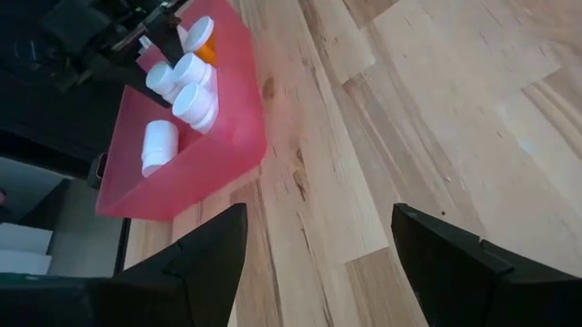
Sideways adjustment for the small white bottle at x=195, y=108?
left by 10.2 centimetres

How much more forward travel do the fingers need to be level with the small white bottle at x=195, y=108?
16.7 centimetres

